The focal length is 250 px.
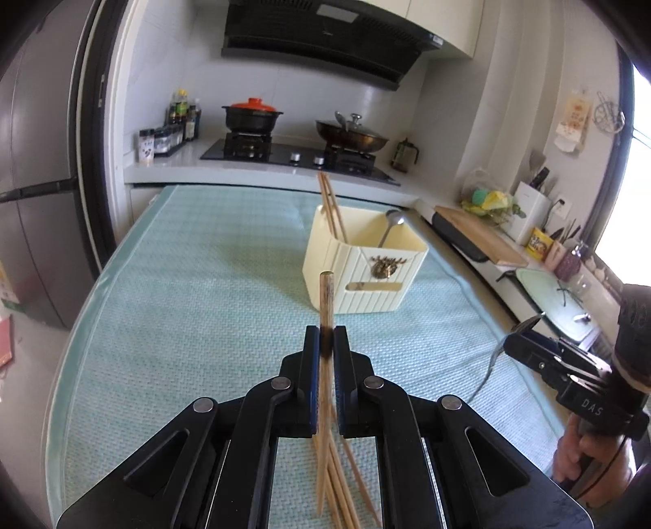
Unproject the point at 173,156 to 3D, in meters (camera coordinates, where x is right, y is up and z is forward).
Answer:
(-0.514, 0.386, 0.688)

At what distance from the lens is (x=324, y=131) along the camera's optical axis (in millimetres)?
896

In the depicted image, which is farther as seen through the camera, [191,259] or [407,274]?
[191,259]

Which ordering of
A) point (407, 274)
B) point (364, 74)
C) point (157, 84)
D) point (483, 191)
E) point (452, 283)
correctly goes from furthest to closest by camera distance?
point (364, 74), point (483, 191), point (157, 84), point (452, 283), point (407, 274)

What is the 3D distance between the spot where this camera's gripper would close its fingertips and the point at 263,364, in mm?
188

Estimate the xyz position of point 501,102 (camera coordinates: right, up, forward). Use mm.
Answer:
(796, 747, 720)

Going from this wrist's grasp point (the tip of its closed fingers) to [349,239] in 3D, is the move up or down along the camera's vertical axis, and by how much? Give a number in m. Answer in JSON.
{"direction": "up", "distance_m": 0.087}

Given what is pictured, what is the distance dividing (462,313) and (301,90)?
117.8cm

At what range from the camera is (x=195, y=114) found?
86.9 cm

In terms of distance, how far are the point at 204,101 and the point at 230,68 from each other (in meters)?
0.203

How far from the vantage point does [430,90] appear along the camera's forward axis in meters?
1.002

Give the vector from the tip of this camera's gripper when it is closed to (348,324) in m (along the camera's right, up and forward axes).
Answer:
(0.037, -0.048, 0.241)

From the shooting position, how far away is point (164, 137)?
0.641 meters

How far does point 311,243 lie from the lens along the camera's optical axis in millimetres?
395

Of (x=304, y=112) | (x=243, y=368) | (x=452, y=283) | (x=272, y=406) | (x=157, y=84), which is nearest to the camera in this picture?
(x=272, y=406)

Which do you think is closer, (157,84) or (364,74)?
(157,84)

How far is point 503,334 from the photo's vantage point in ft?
1.390

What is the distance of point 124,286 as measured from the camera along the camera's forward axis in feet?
1.005

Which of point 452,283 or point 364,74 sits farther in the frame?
point 364,74

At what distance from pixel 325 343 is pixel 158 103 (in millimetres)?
1090

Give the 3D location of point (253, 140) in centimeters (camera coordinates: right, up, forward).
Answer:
(-26.6, 49.0, 84.3)

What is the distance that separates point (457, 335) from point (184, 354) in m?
0.438

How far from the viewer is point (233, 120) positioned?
0.777m

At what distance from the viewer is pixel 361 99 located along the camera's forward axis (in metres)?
1.085

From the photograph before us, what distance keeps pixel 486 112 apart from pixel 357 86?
0.651 m

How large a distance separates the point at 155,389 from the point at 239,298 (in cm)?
18.6

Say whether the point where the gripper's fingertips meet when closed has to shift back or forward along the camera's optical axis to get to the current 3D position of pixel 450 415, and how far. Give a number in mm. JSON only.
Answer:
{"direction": "back", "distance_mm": 76}
